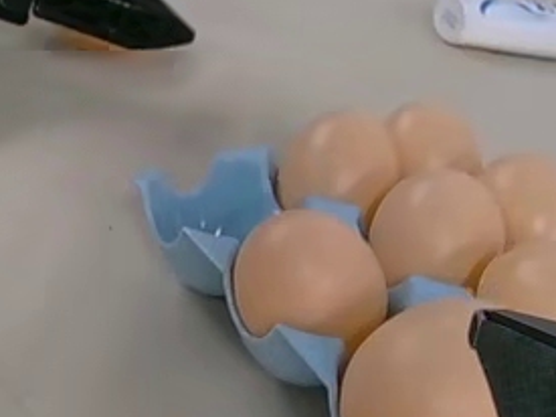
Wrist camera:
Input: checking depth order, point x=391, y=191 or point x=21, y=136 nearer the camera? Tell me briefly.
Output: point x=391, y=191
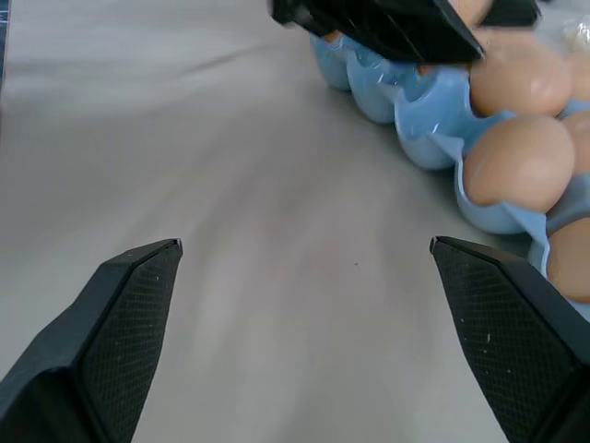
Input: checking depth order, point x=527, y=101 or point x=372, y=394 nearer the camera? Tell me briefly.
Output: point x=372, y=394
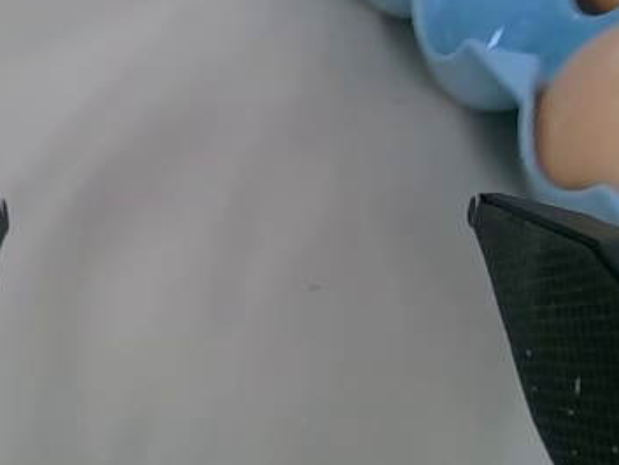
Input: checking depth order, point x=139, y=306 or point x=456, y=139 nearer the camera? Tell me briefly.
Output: point x=139, y=306
